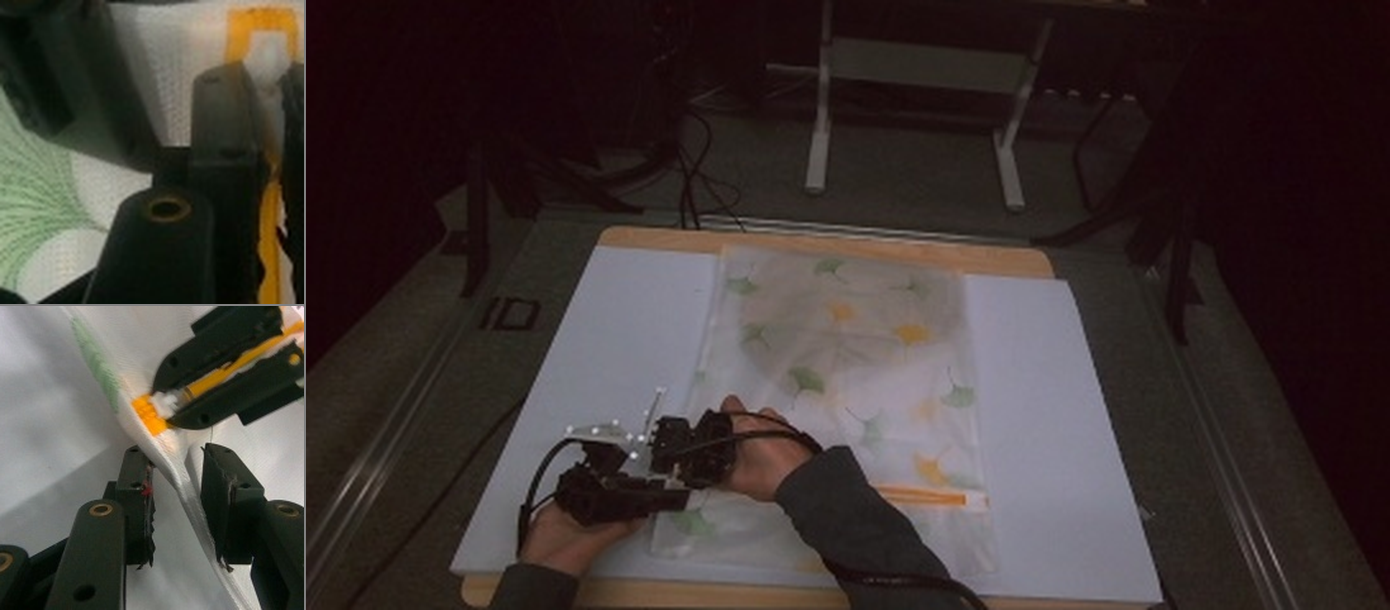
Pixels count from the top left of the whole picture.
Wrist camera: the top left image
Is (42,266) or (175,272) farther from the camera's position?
(42,266)

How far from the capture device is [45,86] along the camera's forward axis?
10.5 cm

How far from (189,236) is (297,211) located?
24 millimetres

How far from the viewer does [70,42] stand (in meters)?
0.098

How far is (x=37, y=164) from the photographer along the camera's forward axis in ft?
0.407

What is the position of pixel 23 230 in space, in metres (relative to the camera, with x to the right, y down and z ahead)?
(-0.025, 0.015, 0.125)

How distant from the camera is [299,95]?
0.090m

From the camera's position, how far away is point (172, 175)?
0.084 meters

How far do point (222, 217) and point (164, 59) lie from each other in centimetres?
4.5

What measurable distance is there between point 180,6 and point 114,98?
2.2cm

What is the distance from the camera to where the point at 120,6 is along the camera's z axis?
0.125 m

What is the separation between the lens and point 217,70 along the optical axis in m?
0.102

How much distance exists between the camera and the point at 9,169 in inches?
4.86

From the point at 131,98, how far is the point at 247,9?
0.027 metres

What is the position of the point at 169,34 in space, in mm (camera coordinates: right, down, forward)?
(4, -22, 112)
